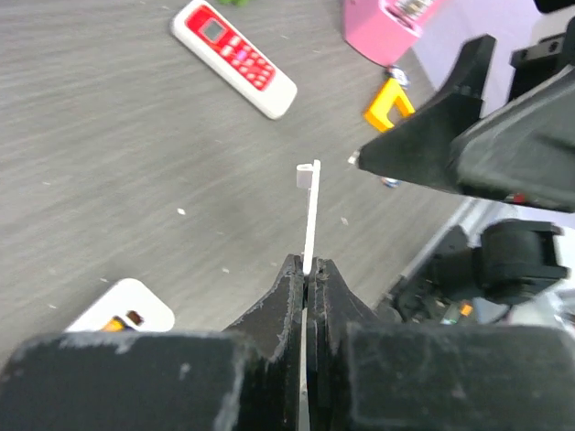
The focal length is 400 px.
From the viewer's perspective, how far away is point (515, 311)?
1.924 feet

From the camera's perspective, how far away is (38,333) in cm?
26.4

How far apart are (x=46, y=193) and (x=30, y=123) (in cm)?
5.4

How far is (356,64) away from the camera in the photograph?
553 millimetres

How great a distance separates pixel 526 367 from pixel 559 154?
154 millimetres

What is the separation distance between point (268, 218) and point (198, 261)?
0.279ft

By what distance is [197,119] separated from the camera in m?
0.378

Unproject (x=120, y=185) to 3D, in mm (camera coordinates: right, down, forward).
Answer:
(-130, -24, 320)

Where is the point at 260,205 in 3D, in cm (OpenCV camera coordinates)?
(-2.5, -1.0, 38.9)

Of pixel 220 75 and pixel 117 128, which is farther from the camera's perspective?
pixel 220 75

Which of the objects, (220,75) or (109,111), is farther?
(220,75)

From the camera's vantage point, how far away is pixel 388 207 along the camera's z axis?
19.76 inches

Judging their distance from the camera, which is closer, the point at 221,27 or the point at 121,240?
the point at 121,240

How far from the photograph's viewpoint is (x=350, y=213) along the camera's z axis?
1.499ft

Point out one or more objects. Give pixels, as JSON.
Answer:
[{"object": "thin white cover", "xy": [309, 210]}]

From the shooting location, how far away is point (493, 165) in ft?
0.467

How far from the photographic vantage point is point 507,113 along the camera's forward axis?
14.4 cm

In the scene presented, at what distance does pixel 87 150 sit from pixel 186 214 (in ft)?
0.289
